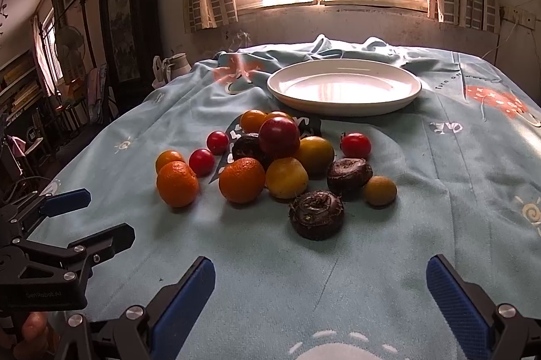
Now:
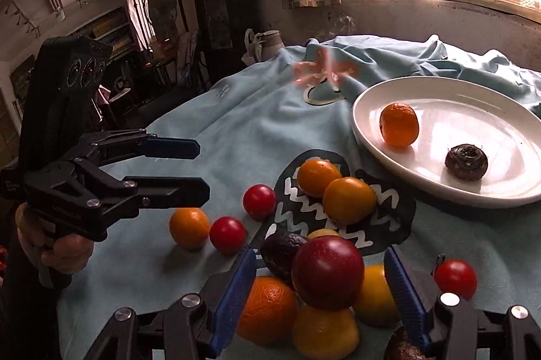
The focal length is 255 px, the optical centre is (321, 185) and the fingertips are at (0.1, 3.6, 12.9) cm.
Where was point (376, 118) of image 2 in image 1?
[284, 87]
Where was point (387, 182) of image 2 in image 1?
[299, 115]
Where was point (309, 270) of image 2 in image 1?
[268, 133]
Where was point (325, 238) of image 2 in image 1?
[273, 117]
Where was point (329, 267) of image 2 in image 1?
[280, 129]
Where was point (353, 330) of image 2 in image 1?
[302, 167]
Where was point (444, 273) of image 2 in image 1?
[347, 139]
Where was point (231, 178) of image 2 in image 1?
[188, 141]
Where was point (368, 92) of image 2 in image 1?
[276, 73]
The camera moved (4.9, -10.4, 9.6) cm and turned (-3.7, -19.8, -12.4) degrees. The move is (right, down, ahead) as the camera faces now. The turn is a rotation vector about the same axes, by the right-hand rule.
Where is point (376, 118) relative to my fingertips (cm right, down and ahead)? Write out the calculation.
In image 1: (284, 87)
Lens distortion: too large to triangulate
Depth ≈ 29.4 cm
Right of the camera ≈ 6.6 cm
Down from the camera ≈ -8.1 cm
Offset = (right, down, depth) - fingertips = (6.6, -8.1, 29.4) - (0.1, 3.6, 12.9) = (6.5, -11.7, 16.5) cm
Is that point where the fingertips would close? no
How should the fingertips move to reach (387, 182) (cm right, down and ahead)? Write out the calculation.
In image 1: (299, 115)
Lens distortion: small
Corrected for the turn = (299, 115) rotated by (3.7, 19.8, 12.4) degrees = (407, 100)
Shift in y = 100 - 182 = -82 px
Pixels from centre = 100 - 185 = -85 px
Depth = (focal length × move down - pixels from centre × move ahead) / shift = (255 × (-10.4) - (-85) × 9.6) / (-82) = (-2652 - (-816)) / (-82) = -1836 / (-82) = 22.4 cm
Right of the camera = (x - centre x) × depth / focal length = (387 - 321) × 22.4 / 255 = 5.8 cm
Down from the camera = (y - centre y) × depth / focal length = (182 - 185) × 22.4 / 255 = -0.3 cm
Offset = (right, down, depth) - fingertips = (5.8, -0.3, 22.4) - (0.1, 3.6, 12.9) = (5.7, -3.9, 9.5) cm
Is that point where the fingertips would close? no
